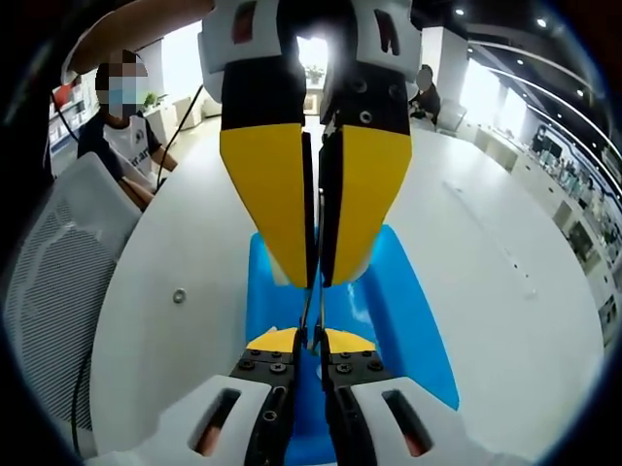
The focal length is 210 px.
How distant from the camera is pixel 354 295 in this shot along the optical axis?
0.181 m

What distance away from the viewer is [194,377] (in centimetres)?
11.7

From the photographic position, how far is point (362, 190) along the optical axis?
0.052 metres

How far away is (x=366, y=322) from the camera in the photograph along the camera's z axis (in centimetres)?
16.2

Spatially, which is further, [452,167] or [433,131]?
[433,131]

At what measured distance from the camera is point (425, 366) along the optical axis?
10.6 cm

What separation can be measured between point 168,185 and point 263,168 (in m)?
0.379

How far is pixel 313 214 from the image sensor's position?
56 mm

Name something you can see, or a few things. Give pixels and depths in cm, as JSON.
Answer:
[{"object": "washer", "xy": [178, 294], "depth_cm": 16.9}]

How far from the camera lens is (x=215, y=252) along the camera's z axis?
210mm

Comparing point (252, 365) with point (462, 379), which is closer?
point (252, 365)

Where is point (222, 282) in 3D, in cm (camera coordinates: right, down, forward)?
(-9.0, 4.5, 18.5)

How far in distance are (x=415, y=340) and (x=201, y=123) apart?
448.7 cm

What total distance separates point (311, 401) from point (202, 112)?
4.737 meters

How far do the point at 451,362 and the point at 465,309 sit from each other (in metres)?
0.065

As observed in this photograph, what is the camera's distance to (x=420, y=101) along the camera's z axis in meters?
1.517

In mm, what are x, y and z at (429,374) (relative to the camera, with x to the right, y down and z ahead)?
(79, 94, 100)

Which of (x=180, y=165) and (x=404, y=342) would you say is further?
(x=180, y=165)
